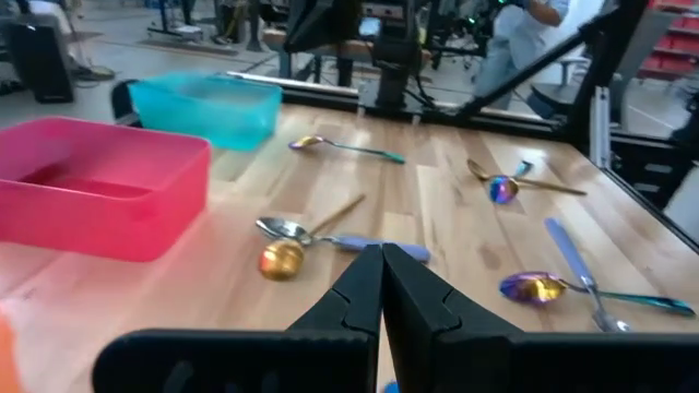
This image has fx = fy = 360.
1. Should a centred tool travel away from or towards the right side of the frame to grab the pink bin at x=103, y=181?
Away from.
2. Which way, right or left, should the robot turn its wrist to bring the pink bin at x=103, y=181 to the middle of the picture?
Left.
